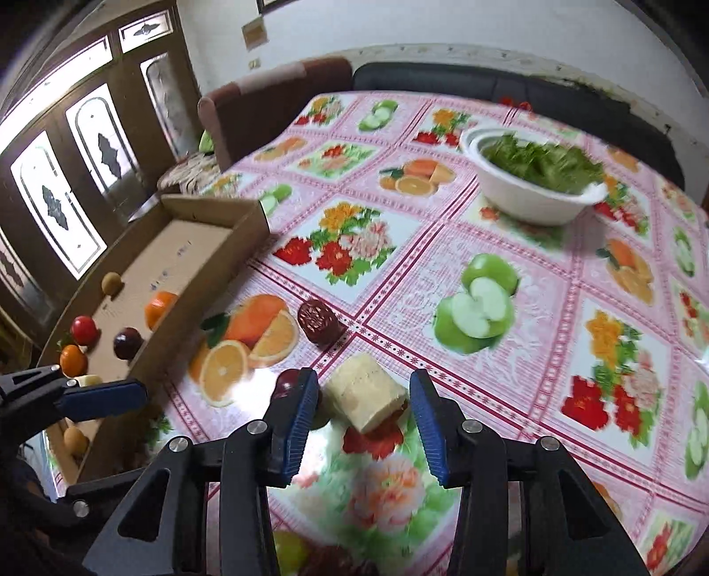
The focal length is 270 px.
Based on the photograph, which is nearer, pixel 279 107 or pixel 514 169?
pixel 514 169

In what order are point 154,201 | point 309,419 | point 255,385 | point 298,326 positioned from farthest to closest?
point 154,201 → point 298,326 → point 255,385 → point 309,419

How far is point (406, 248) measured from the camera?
0.679 feet

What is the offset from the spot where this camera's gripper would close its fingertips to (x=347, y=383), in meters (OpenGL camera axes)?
(-0.008, 0.000, 0.006)

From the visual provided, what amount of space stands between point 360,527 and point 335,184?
12.05 inches

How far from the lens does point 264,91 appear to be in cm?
97.5

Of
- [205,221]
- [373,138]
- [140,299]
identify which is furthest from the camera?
[373,138]

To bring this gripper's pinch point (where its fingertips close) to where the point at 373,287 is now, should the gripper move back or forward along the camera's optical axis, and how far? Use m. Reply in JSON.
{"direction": "forward", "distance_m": 0.061}

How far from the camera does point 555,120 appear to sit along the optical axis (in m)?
0.732

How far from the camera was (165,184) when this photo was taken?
172.9 cm

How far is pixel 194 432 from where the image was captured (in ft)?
0.452

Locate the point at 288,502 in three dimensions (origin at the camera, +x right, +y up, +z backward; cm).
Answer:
(-3.8, -10.3, -11.1)

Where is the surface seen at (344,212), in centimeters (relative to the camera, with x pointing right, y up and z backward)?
(-1.6, 8.7, -24.8)

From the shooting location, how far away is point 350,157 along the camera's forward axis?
1.059 ft

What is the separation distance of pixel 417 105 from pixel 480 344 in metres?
0.378

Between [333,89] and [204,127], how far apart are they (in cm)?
79.9

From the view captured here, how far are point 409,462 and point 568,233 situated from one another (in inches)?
9.30

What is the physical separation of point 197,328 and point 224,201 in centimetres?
13.2

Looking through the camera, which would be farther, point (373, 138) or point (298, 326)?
point (373, 138)

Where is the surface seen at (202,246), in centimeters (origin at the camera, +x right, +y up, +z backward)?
(-16.7, 6.2, -24.8)

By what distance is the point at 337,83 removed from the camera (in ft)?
4.151

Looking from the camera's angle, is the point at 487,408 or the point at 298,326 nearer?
the point at 487,408

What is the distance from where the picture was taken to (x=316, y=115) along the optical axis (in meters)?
0.400

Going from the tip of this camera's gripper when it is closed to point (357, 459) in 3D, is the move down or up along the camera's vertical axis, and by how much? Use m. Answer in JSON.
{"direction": "down", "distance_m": 0.042}

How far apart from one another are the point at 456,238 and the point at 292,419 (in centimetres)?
18.3

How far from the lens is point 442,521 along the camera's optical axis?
9.7 cm

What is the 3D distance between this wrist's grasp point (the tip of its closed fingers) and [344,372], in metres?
0.010
